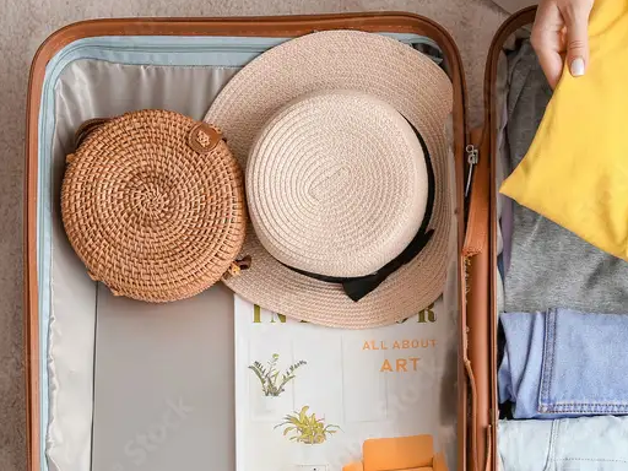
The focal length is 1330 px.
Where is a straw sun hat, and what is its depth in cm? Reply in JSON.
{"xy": [341, 177], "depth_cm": 129.2}
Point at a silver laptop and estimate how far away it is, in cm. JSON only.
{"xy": [166, 428], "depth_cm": 134.3}
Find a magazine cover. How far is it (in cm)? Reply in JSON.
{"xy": [341, 426], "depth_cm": 134.4}
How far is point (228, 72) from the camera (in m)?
1.373
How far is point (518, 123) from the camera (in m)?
1.360
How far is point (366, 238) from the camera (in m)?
1.282
